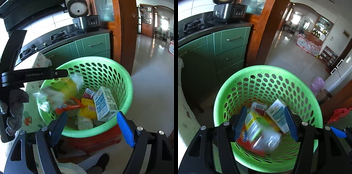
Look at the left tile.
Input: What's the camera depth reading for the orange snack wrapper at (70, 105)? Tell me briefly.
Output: Looks like 25.6 cm.
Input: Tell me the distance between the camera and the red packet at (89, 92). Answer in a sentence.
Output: It's 34.3 cm away.
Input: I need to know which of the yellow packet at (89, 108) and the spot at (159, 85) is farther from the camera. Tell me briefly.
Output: The spot at (159, 85), by depth.
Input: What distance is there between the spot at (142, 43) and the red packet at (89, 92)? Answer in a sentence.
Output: It comes to 336.0 cm.
